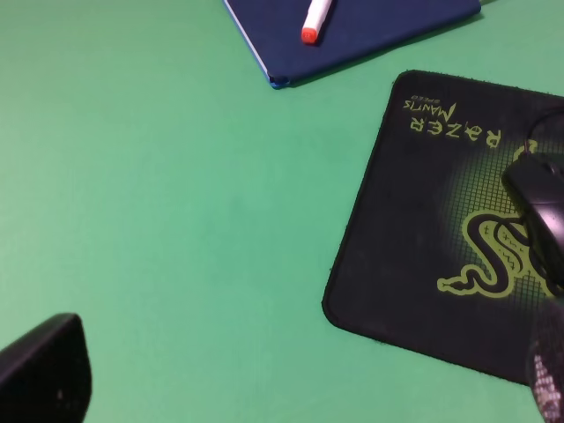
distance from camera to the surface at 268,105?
It's about 478 mm away.

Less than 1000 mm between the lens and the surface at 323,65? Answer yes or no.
Yes

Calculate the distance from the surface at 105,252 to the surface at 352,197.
Close to 196 mm.

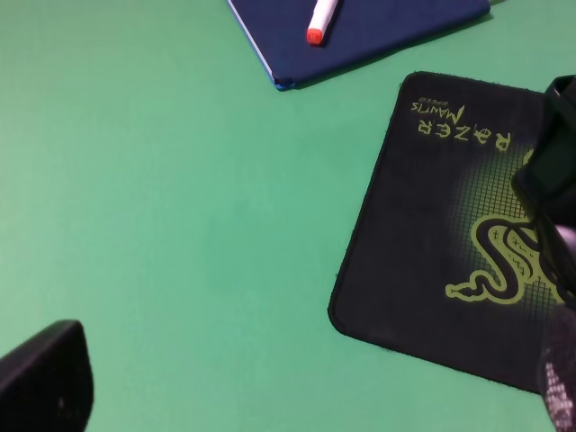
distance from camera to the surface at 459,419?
It's about 335 mm away.

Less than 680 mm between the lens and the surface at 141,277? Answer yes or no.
Yes

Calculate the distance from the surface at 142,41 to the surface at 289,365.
Close to 349 mm.

